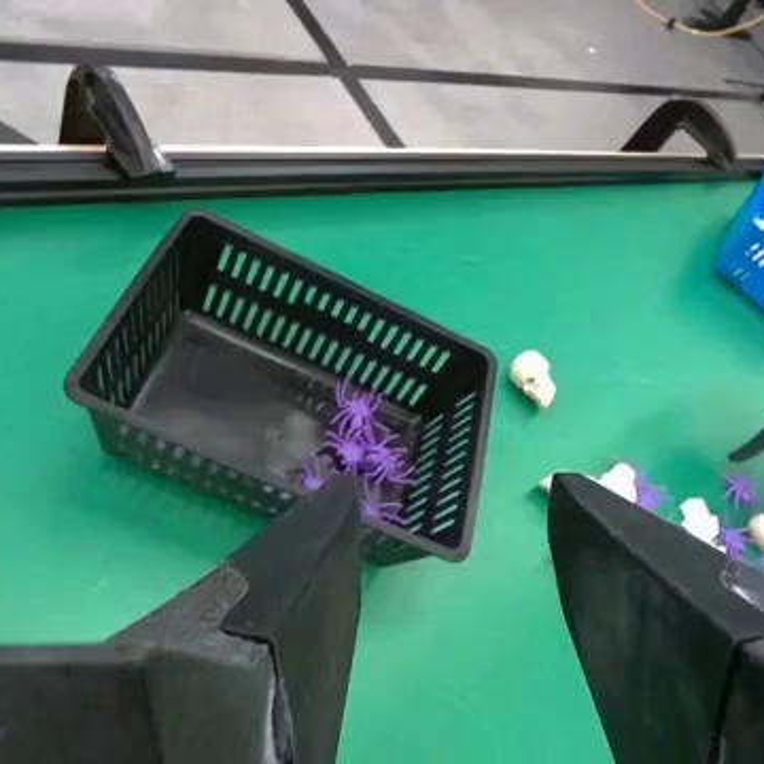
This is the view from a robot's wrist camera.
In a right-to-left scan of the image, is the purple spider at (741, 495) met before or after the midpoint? Before
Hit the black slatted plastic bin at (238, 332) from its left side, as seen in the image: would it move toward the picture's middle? Yes
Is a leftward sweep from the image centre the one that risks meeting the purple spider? No
